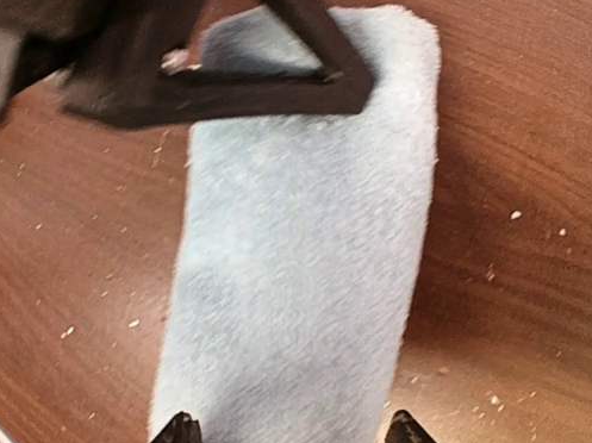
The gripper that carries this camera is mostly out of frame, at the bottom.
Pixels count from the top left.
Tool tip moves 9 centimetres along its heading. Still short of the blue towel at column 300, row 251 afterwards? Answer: nope
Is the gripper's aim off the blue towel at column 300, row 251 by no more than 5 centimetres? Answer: yep
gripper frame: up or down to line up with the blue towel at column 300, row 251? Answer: up
